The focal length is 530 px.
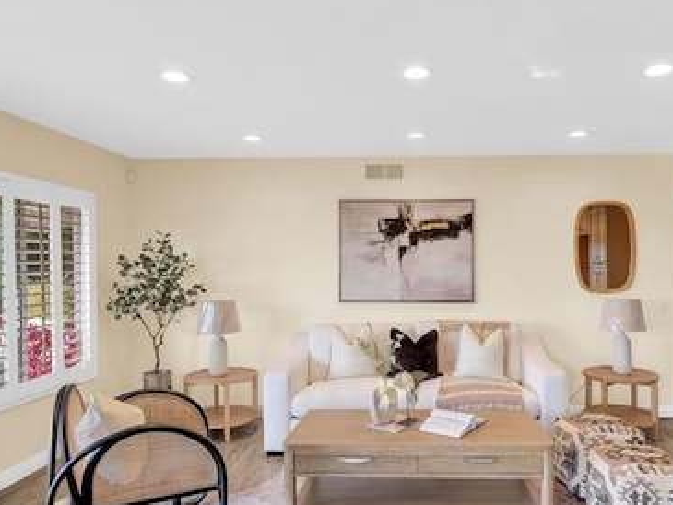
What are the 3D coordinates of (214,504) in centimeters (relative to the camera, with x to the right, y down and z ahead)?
(-69, 148, 318)

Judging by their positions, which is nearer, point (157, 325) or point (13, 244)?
point (13, 244)

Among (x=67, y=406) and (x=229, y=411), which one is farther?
(x=229, y=411)

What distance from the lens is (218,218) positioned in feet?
16.6

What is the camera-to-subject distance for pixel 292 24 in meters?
2.23

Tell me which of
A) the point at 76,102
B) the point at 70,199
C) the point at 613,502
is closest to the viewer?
the point at 613,502

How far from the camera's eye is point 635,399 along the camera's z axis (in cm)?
407

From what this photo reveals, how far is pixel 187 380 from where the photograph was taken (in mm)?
4335

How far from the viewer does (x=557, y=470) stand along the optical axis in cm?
317

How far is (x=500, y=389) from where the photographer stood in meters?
3.69

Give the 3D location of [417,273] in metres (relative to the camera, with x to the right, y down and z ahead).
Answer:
(0.75, 0.20, 4.74)

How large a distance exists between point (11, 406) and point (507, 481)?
3144 mm

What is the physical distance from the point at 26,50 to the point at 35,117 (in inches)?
50.7

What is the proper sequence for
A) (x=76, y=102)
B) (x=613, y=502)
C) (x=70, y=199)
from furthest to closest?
(x=70, y=199) > (x=76, y=102) > (x=613, y=502)

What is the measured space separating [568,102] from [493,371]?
6.91 feet

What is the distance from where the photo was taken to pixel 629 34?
2.14 meters

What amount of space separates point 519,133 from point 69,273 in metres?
3.57

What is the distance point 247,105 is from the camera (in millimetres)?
3402

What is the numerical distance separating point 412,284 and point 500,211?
3.43 feet

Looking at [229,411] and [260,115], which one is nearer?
[260,115]

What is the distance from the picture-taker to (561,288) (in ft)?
15.0

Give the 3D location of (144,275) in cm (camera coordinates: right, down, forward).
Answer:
(-155, 20, 464)

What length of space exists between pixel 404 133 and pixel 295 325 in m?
2.02
